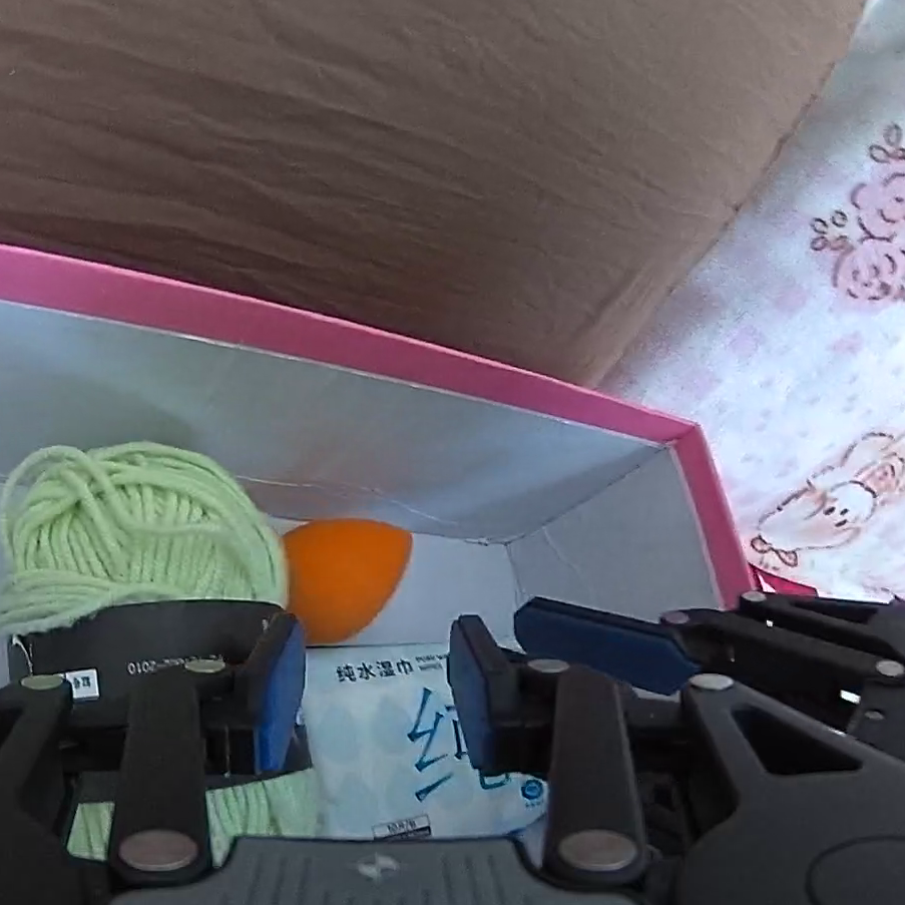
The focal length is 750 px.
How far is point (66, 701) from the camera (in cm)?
9.1
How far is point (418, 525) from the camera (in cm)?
29.0
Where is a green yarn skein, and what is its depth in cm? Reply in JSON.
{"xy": [126, 531], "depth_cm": 16.4}
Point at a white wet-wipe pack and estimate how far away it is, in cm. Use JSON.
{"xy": [395, 743], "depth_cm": 23.2}
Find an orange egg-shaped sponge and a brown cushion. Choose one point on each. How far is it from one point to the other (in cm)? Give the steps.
Orange egg-shaped sponge: pixel (347, 577), depth ~ 24.2 cm
Brown cushion: pixel (265, 140), depth ~ 17.1 cm
Difference across the image ~ 11.8 cm
Depth difference = 24.2 - 17.1 = 7.1 cm
Straight-line distance = sqrt(difference across the image**2 + depth difference**2) = sqrt(11.8**2 + 7.1**2) = 13.8 cm
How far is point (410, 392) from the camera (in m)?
0.204
